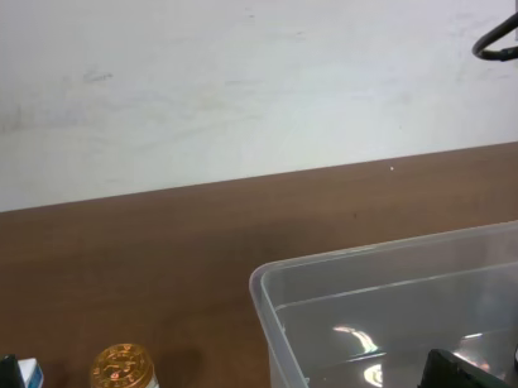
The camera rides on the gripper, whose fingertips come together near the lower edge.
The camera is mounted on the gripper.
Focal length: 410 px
**Is the small gold-lidded jar inside 300 millimetres of the manipulator's finger tips?**
yes

